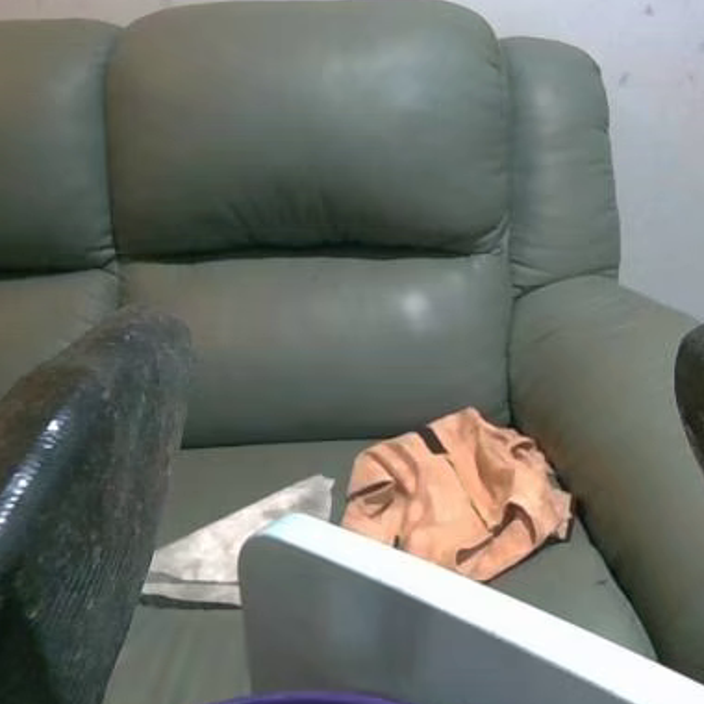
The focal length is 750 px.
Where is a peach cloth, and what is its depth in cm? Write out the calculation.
Pixel: (451, 493)
Endpoints: (364, 450), (569, 533)
Size in the image = sqrt((569 - 364)**2 + (533 - 450)**2) = 221 px
Real size ~ 24.2 cm
Distance = focal length * real size / size in the image = 750 * 24.2 / 221 = 82.1 cm
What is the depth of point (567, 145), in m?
1.06
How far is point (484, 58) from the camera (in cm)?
102.6
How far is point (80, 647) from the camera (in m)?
0.07
